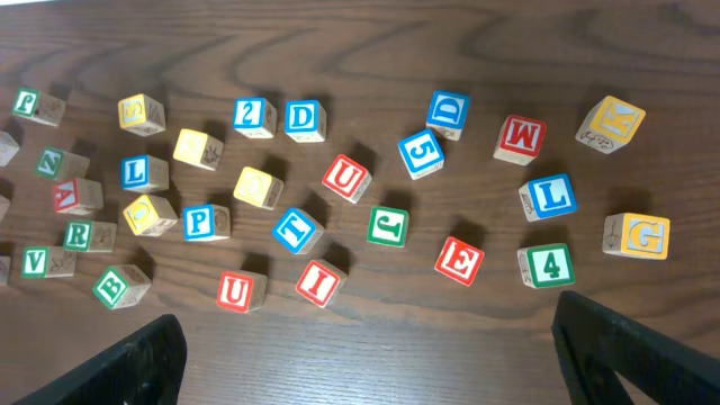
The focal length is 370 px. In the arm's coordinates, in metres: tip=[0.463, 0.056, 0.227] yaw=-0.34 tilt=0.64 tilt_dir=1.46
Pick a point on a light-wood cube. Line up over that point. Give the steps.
Light-wood cube: at (151, 217)
Spot straight below the gripper: (403, 292)
Gap right in the image ≈ -0.232 m
Gap up in the image ≈ 0.066 m
Image right, in the arm's axes = (cos(yaw), sin(yaw)) = (cos(-0.34), sin(-0.34)) = (0.943, -0.333)
Image up, in the arm's axes = (-sin(yaw), cos(yaw)) = (0.333, 0.943)
Move = gap right · image right + gap up · image up = -0.232 · (0.943, -0.333) + 0.066 · (0.333, 0.943) = (-0.197, 0.139) m
Target = tip + move = (0.463, 0.056) + (-0.197, 0.139) = (0.266, 0.195) m
Distance to move = √((-0.197)² + 0.139²) = 0.241 m
Lined up before the move (within 0.02 m)? 0.241 ≥ 0.02, so no
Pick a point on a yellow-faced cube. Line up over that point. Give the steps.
Yellow-faced cube: at (198, 147)
Spot straight below the gripper: (403, 292)
Gap right in the image ≈ -0.186 m
Gap up in the image ≈ 0.131 m
Image right, in the arm's axes = (cos(yaw), sin(yaw)) = (cos(-0.34), sin(-0.34)) = (0.943, -0.333)
Image up, in the arm's axes = (-sin(yaw), cos(yaw)) = (0.333, 0.943)
Move = gap right · image right + gap up · image up = -0.186 · (0.943, -0.333) + 0.131 · (0.333, 0.943) = (-0.132, 0.185) m
Target = tip + move = (0.463, 0.056) + (-0.132, 0.185) = (0.331, 0.241) m
Distance to move = √((-0.132)² + 0.185²) = 0.227 m
Lined up before the move (within 0.02 m)? 0.227 ≥ 0.02, so no
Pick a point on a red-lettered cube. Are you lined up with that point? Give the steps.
Red-lettered cube: at (458, 263)
Spot straight below the gripper: (403, 292)
Gap right in the image ≈ 0.046 m
Gap up in the image ≈ 0.024 m
Image right, in the arm's axes = (cos(yaw), sin(yaw)) = (cos(-0.34), sin(-0.34)) = (0.943, -0.333)
Image up, in the arm's axes = (-sin(yaw), cos(yaw)) = (0.333, 0.943)
Move = gap right · image right + gap up · image up = 0.046 · (0.943, -0.333) + 0.024 · (0.333, 0.943) = (0.051, 0.007) m
Target = tip + move = (0.463, 0.056) + (0.051, 0.007) = (0.514, 0.063) m
Distance to move = √(0.051² + 0.007²) = 0.051 m
Lined up (within 0.02 m)? 0.051 ≥ 0.02, so no
